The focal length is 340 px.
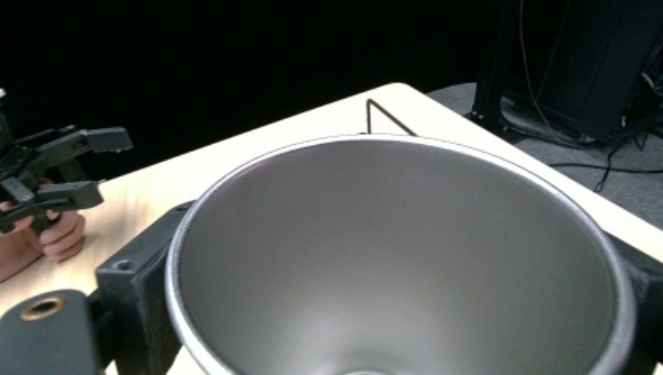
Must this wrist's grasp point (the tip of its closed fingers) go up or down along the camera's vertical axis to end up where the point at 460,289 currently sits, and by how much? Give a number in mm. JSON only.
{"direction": "down", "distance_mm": 22}

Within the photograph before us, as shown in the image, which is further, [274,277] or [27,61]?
[27,61]

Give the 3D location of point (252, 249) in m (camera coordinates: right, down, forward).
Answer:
(-0.020, 0.016, 0.088)

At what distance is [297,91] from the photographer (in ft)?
3.43

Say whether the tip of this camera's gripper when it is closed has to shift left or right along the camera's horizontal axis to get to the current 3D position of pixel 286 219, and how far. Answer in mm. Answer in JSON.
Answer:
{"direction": "left", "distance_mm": 21}

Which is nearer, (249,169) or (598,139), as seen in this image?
(249,169)

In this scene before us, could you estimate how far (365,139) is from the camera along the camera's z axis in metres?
0.10

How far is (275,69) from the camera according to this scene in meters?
0.97

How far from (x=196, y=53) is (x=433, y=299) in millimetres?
907

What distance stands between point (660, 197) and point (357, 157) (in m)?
1.58

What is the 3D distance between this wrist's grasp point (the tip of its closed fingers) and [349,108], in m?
0.46

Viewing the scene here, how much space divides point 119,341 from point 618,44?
1648mm

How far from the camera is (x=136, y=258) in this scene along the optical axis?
0.06 metres

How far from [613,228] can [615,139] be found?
1.34 meters

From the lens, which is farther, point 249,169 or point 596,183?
point 596,183

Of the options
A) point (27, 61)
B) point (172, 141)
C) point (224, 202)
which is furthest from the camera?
point (172, 141)

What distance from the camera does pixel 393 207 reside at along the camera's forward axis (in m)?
0.10

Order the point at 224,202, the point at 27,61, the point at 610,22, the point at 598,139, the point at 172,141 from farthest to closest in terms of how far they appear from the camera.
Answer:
the point at 598,139
the point at 610,22
the point at 172,141
the point at 27,61
the point at 224,202

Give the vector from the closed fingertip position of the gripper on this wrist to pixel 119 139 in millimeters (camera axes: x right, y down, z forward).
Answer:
(-235, -57, 249)

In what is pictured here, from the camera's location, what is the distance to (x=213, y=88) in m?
0.91

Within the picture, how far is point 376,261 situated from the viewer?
0.348 ft

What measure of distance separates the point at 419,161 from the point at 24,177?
0.35m

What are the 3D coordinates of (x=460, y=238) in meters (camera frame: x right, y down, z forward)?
(0.036, 0.014, 0.094)

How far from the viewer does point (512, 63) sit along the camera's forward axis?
1512mm

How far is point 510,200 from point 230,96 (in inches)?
37.47

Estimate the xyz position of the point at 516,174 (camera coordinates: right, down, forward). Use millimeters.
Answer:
(44, -3, 81)

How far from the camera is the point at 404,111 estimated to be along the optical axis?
52.0 cm
